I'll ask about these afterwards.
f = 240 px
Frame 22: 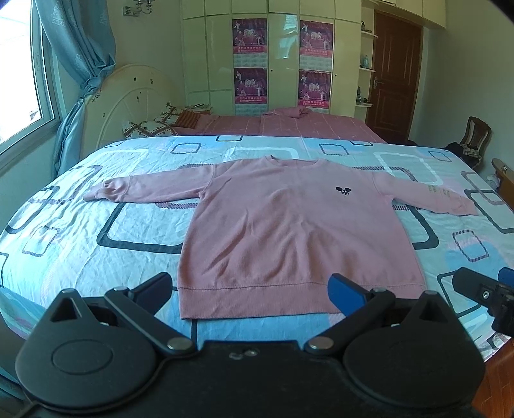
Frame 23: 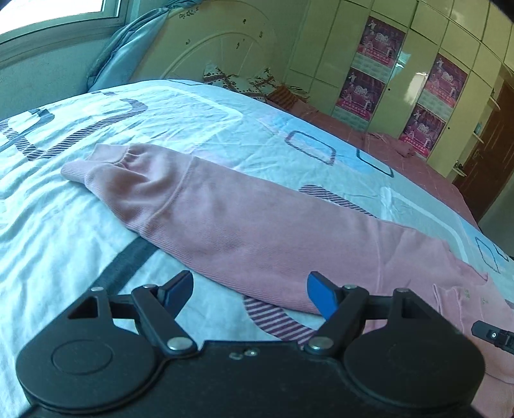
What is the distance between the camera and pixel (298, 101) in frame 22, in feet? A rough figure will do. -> Roughly 8 feet.
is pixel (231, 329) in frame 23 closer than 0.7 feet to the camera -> Yes.
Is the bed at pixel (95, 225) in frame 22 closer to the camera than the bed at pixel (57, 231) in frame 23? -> No.
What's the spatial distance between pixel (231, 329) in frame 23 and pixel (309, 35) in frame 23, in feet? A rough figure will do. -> Roughly 8 feet.
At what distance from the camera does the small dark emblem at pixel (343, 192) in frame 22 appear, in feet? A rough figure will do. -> Roughly 2 feet.
